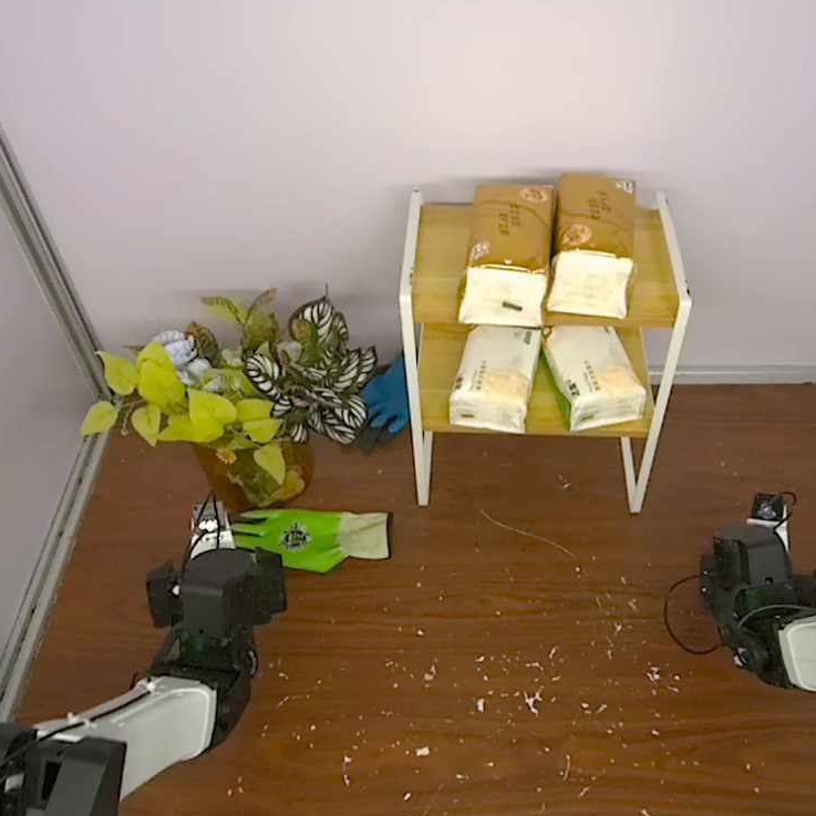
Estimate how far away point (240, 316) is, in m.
1.000
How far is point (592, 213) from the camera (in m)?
0.801
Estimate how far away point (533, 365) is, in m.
0.960
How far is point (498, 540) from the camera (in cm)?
105.5
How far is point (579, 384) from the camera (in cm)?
92.4
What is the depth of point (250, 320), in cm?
100.1
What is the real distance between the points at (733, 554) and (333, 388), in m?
0.467
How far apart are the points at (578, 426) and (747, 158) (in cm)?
40.4
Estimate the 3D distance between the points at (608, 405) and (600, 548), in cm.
22.3
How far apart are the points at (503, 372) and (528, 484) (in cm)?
22.6
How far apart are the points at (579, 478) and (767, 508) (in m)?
0.308
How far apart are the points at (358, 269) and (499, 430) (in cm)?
25.1
